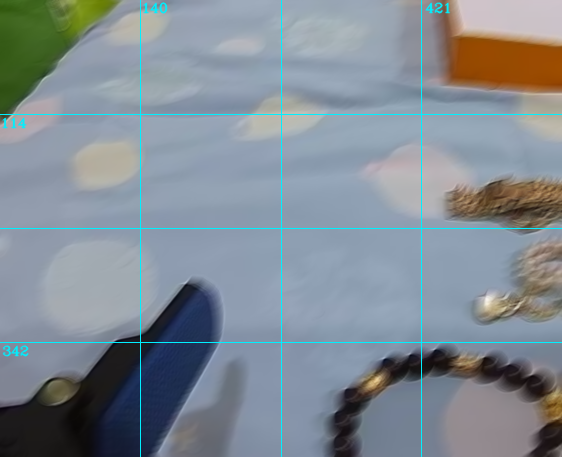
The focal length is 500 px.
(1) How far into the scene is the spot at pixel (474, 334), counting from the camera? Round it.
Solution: 16 centimeters.
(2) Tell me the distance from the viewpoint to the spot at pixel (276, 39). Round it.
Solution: 30 centimeters.
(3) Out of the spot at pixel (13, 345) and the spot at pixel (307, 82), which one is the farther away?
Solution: The spot at pixel (307, 82).
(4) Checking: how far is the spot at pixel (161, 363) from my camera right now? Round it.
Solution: 10 centimeters.
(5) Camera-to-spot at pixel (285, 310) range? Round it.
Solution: 17 centimeters.
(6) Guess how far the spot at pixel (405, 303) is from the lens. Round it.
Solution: 17 centimeters.
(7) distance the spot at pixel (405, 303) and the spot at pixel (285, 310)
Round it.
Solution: 4 centimeters.
